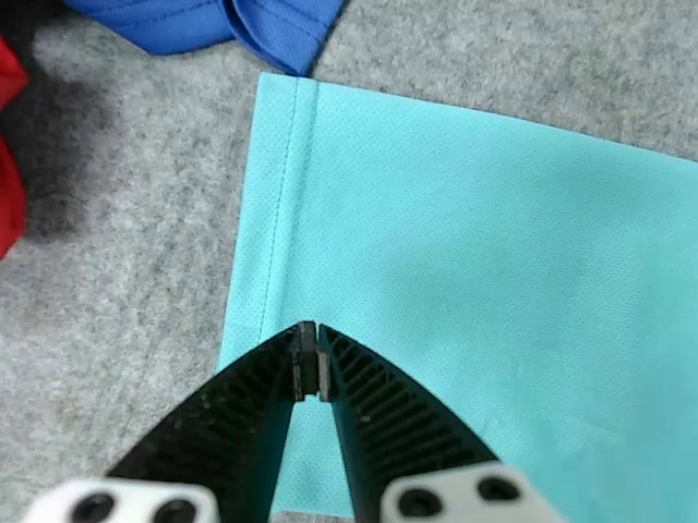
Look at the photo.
farthest of the spot at pixel (591, 156) and the spot at pixel (179, 424)	The spot at pixel (591, 156)
farther item, the spot at pixel (633, 67) vs the spot at pixel (400, 450)	The spot at pixel (633, 67)
the spot at pixel (633, 67)–the spot at pixel (33, 300) distance	9.1 in
line length the spot at pixel (591, 156) to the spot at pixel (37, 47)	7.6 in
